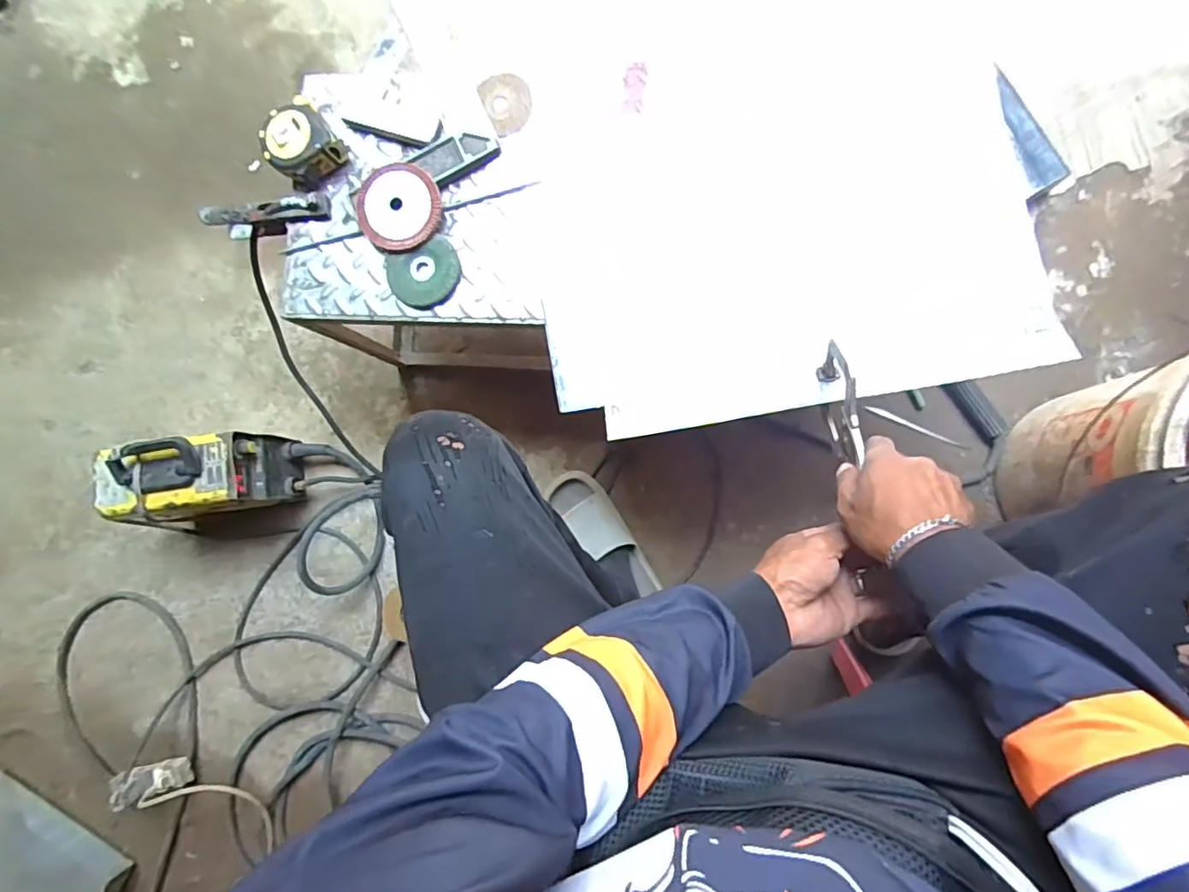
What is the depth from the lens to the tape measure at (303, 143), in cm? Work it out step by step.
Edge pixels: (271, 110), (328, 178)
Physical span across the line of sight ~ 10.3 cm
Span in the image = sqrt((328 - 271)**2 + (178 - 110)**2) = 89 px
Focal length ~ 580 px
Distance = focal length * physical span / span in the image = 580 * 10.3 / 89 = 67.1 cm
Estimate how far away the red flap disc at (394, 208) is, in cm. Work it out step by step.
Edge pixels: (400, 162), (400, 253)
Physical span across the line of sight ~ 10.3 cm
Span in the image = 253 - 162 = 91 px
Distance = focal length * physical span / span in the image = 580 * 10.3 / 91 = 65.6 cm
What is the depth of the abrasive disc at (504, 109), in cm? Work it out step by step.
Edge pixels: (495, 74), (519, 131)
Physical span across the line of sight ~ 7.0 cm
Span in the image = sqrt((519 - 495)**2 + (131 - 74)**2) = 62 px
Distance = focal length * physical span / span in the image = 580 * 7.0 / 62 = 65.5 cm
